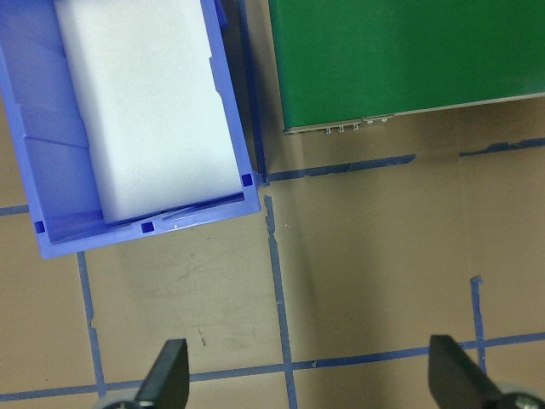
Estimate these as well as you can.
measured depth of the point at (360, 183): 19.1 in
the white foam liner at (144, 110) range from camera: 17.9 in
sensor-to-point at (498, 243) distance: 19.1 in
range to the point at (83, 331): 20.2 in
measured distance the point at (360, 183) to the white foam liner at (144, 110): 10.7 in
